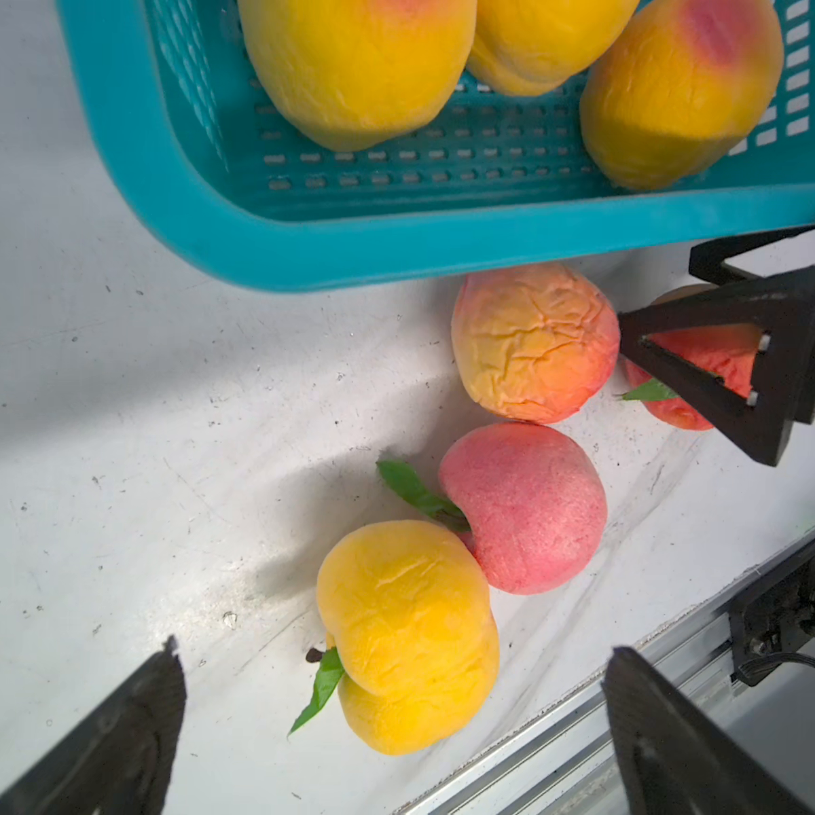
<question>How wide should I open the fingers to get around the peach at (519,477)? Round it.</question>
<answer>~2 inches</answer>
